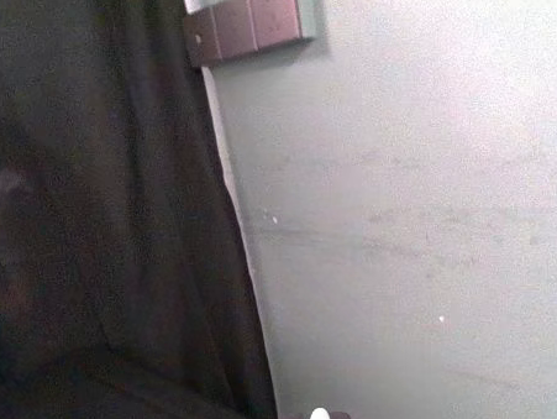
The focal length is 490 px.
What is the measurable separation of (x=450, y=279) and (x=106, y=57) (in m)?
0.68

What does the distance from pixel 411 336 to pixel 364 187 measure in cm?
25.8

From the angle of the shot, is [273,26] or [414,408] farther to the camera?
[414,408]

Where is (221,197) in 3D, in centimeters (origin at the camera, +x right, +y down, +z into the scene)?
(-11.0, -2.3, 95.0)

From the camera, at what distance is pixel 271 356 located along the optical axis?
1050mm

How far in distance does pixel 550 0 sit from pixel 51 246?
835 mm

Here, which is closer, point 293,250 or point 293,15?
point 293,15

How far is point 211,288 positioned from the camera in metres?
0.98

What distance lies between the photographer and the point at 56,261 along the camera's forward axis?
34.70 inches

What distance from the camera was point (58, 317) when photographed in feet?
2.94

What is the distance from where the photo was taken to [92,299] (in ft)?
3.02

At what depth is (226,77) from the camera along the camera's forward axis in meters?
0.91

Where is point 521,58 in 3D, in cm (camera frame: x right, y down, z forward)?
(28.5, -17.6, 57.8)

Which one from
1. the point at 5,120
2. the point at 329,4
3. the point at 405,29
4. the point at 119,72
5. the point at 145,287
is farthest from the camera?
the point at 145,287

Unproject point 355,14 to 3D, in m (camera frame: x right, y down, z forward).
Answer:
(0.108, -0.274, 0.704)

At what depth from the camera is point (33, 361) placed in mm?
880

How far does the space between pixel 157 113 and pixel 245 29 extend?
0.23m

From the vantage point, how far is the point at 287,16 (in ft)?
2.43

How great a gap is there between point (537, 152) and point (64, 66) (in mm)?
742

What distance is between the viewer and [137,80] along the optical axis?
35.05 inches

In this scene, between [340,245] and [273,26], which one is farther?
[340,245]

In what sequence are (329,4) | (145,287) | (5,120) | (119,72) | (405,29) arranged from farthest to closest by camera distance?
1. (145,287)
2. (119,72)
3. (5,120)
4. (329,4)
5. (405,29)

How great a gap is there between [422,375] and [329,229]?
291mm
